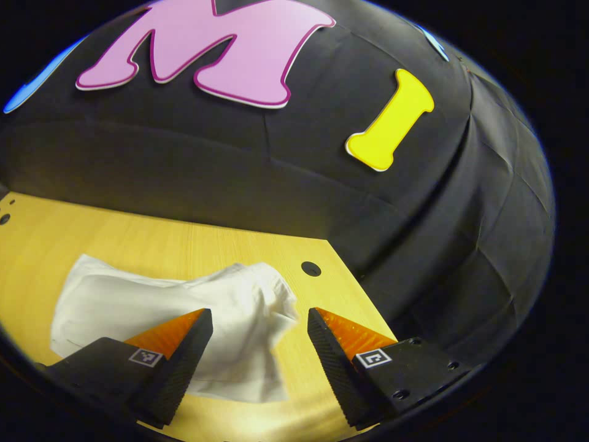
Camera distance of point x=291, y=240, in centimetres? Leave out the unit.
Answer: 54.4
closest to cam between point x=270, y=263 and point x=177, y=137?
Answer: point x=177, y=137
Depth of point x=295, y=363 from the viewer, in centimetres? Leave out the unit.
Answer: 23.6
Which object lies further away from the lens, point x=230, y=106 or point x=240, y=309?
Answer: point x=240, y=309
How far away from the viewer does point x=248, y=345 sit, in centimetres? Leave out the unit.
Answer: 22.2
distance from point x=177, y=137 to point x=270, y=263, in centimetres? Leave out the unit.
Answer: 34.3
Find the real distance, not the image one, between point x=230, y=106 and point x=240, y=309. (in centimetres) Leave out the unit.
Answer: 35.0
